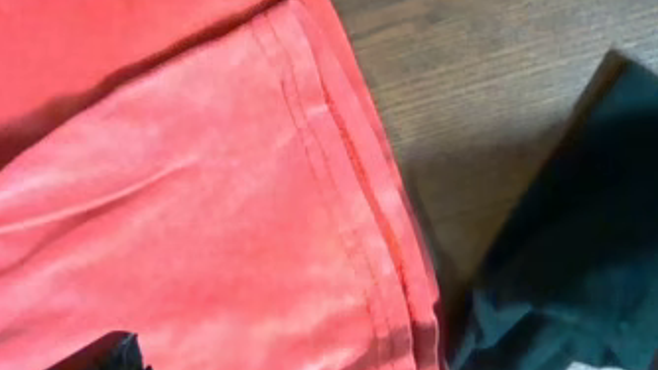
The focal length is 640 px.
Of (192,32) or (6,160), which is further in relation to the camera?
(6,160)

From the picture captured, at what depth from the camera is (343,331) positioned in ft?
0.83

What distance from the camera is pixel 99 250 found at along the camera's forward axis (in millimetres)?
262

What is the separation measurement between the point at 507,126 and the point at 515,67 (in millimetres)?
22

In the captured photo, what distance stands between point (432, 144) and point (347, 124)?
0.113 ft

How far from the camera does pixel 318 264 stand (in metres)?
0.25

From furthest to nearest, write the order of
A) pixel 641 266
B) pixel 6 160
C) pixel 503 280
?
pixel 6 160
pixel 503 280
pixel 641 266

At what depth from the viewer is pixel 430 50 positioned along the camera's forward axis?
225mm

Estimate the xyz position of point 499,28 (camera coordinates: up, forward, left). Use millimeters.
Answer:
(56, 220, -61)

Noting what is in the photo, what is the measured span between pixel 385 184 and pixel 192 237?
3.12 inches

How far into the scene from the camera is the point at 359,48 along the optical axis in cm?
22.7

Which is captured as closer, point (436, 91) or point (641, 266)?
point (641, 266)

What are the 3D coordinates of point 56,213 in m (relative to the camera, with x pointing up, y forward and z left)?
(-0.010, 0.258, 0.103)

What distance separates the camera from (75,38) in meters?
0.23

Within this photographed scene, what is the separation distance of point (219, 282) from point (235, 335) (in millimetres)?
24

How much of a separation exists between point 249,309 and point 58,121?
0.330 feet

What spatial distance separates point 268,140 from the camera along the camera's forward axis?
0.24 metres

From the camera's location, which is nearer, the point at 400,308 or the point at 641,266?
the point at 641,266

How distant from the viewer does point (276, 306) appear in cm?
25.8

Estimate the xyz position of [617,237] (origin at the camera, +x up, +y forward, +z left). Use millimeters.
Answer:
(-16, 191, -90)

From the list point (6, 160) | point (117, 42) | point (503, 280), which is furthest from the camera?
point (6, 160)

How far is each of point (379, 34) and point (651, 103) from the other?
0.10m

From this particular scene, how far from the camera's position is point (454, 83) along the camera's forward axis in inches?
8.98
